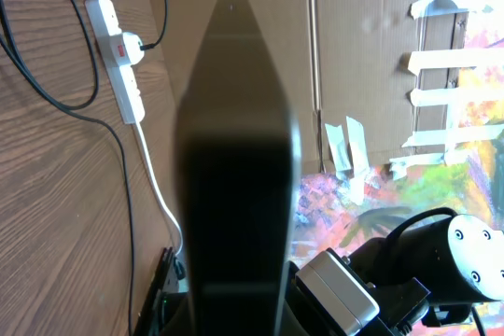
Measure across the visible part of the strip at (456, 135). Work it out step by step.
Physical span ~ 31.3 cm
Edge pixels: (407, 140), (501, 131)
Span in the image = sqrt((501 - 407)**2 + (140 - 131)**2) = 94 px
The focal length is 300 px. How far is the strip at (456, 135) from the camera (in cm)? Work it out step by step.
Depth = focal length * physical span / span in the image = 300 * 31.3 / 94 = 99.9 cm
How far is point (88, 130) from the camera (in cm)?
43.0
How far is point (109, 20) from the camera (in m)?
0.491
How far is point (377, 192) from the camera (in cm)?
109.7
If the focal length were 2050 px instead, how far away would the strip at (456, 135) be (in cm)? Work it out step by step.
Depth = focal length * physical span / span in the image = 2050 * 31.3 / 94 = 682.6 cm
